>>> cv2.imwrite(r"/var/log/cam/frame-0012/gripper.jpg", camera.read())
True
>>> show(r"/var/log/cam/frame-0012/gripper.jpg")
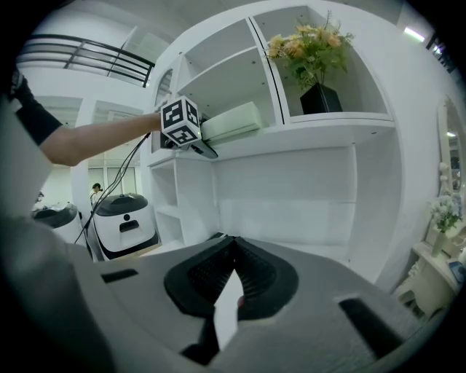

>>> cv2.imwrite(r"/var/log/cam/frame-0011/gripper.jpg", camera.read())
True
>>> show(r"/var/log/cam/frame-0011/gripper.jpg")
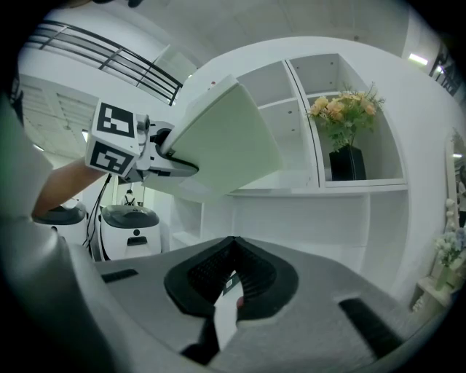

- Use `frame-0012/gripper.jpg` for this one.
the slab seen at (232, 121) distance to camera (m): 0.254
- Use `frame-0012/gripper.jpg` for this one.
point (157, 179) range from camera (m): 0.575
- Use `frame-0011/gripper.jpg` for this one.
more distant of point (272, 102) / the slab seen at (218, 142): point (272, 102)
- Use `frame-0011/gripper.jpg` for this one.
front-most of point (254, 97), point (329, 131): point (329, 131)
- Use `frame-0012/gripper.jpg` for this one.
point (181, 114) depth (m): 0.183
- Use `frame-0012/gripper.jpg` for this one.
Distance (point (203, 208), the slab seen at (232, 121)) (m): 0.439
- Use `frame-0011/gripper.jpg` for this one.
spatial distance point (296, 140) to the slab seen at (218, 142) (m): 0.494
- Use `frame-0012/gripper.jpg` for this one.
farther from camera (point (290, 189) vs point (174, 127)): point (290, 189)
